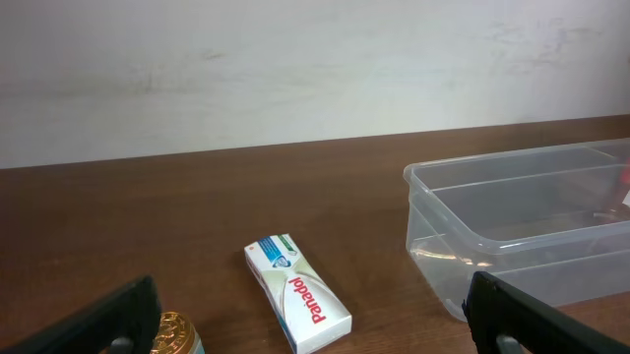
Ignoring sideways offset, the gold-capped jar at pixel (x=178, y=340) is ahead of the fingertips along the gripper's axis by 2.8 inches.
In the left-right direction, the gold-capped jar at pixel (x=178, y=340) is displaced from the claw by 3.6 inches left.
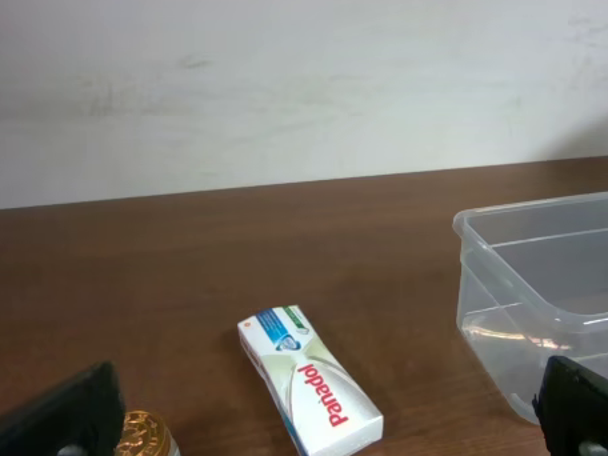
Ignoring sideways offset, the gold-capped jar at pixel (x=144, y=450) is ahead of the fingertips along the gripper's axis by 2.7 inches.
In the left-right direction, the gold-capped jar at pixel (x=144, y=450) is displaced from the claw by 3.6 inches left.
